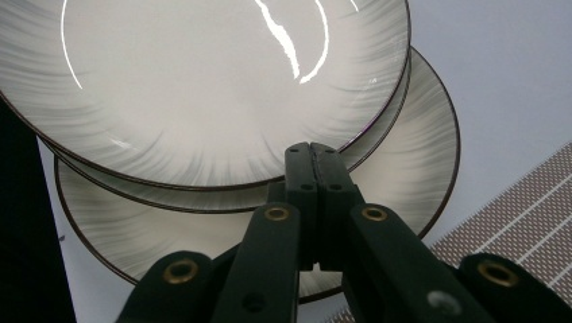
| depth gap the spot at pixel (421, 155) vs the spot at pixel (173, 217) | 0.026 m |
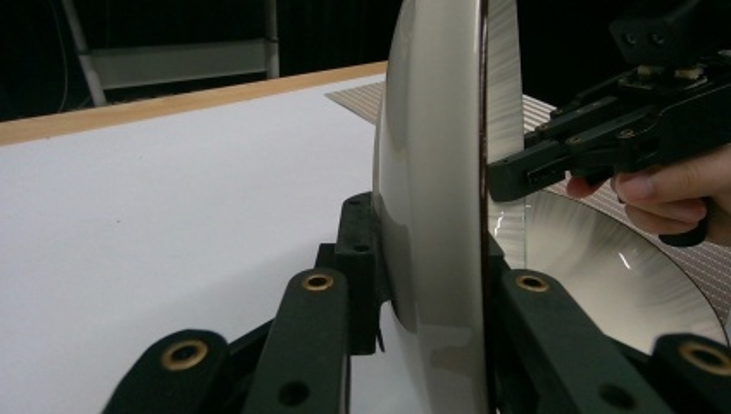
| depth gap the spot at pixel (64, 230) vs the spot at pixel (50, 302) | 0.046 m |
